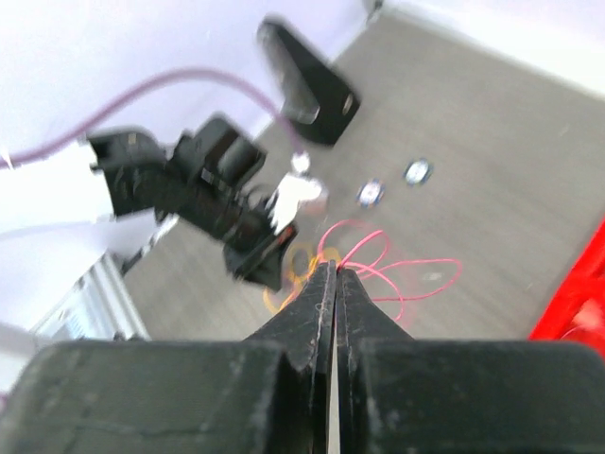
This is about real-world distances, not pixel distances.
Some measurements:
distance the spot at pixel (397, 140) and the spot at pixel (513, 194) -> 195 mm
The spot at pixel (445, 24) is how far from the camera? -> 676 mm
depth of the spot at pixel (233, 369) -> 34 mm
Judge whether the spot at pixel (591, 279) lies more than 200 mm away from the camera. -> yes
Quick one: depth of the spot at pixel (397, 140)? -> 618 mm
